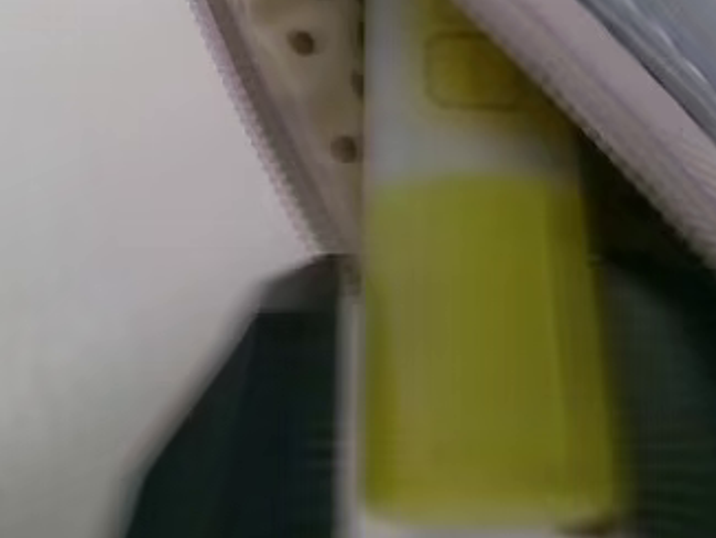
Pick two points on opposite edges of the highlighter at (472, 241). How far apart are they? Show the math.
Physical size ≈ 2.4 cm
Edge pixels: (364, 241), (589, 241)
Size in the image = 589 - 364 = 225 px
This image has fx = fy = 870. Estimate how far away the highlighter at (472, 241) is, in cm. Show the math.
Depth = focal length · physical size / size in the image = 870 · 2.4 / 225 = 9.3 cm
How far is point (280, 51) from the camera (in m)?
0.113
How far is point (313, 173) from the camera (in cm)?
11.6
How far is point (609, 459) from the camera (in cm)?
8.1
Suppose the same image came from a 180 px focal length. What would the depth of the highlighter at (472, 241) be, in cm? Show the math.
Depth = focal length · physical size / size in the image = 180 · 2.4 / 225 = 1.9 cm
